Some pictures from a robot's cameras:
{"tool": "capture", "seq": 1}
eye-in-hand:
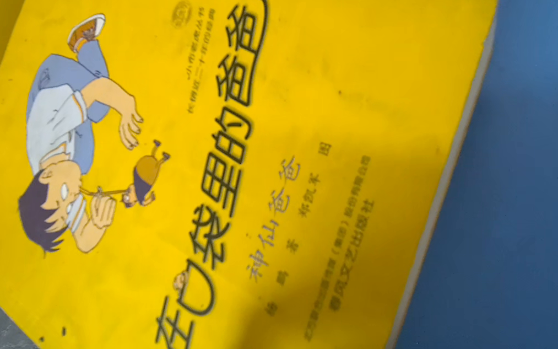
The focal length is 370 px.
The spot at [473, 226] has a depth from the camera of 0.108 m.
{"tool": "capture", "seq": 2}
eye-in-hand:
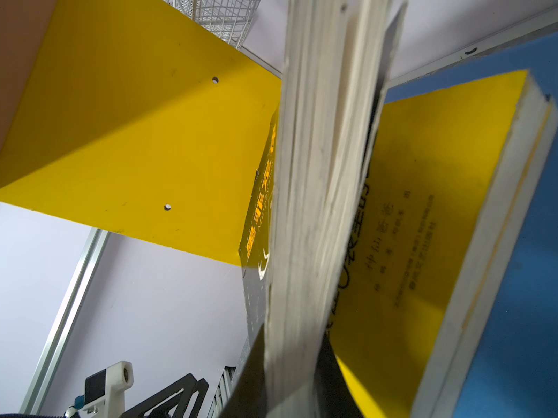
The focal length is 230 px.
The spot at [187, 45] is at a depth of 0.221 m.
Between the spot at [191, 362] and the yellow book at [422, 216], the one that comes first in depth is the yellow book at [422, 216].
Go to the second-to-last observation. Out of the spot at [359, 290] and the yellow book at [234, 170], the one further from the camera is the yellow book at [234, 170].
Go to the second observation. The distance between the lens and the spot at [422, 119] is 0.106 m.
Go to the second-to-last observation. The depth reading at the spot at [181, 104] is 0.130 m.
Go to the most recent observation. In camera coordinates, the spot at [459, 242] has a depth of 0.081 m.
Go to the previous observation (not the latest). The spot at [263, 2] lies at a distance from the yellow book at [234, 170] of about 0.050 m.
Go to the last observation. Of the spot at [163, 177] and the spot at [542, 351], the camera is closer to the spot at [542, 351].
